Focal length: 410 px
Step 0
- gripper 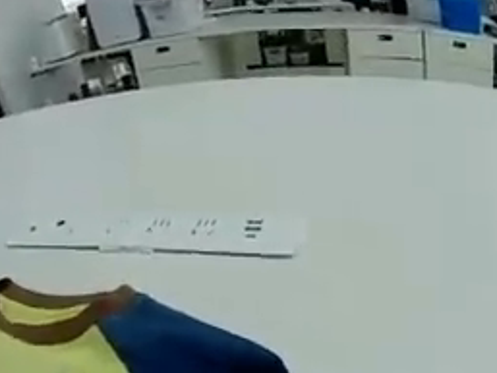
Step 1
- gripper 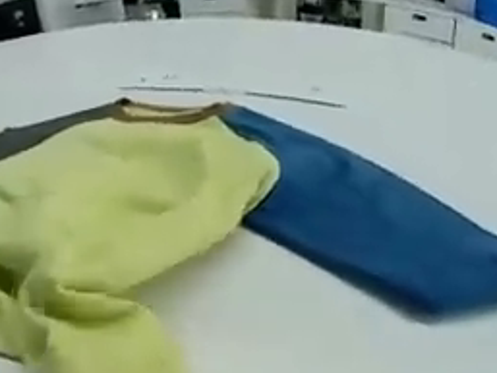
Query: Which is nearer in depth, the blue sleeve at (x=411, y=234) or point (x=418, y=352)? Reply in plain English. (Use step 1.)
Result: In the depth comparison of the blue sleeve at (x=411, y=234) and point (x=418, y=352), the closer one is point (x=418, y=352).
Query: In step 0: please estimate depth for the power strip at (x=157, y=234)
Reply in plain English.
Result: Looking through the camera, the power strip at (x=157, y=234) is about 357mm away.
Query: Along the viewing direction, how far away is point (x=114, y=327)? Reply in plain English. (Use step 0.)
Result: The scene depth at point (x=114, y=327) is 242mm.
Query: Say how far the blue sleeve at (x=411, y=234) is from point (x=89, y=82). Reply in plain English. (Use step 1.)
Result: The straight-line distance between the blue sleeve at (x=411, y=234) and point (x=89, y=82) is 505mm.
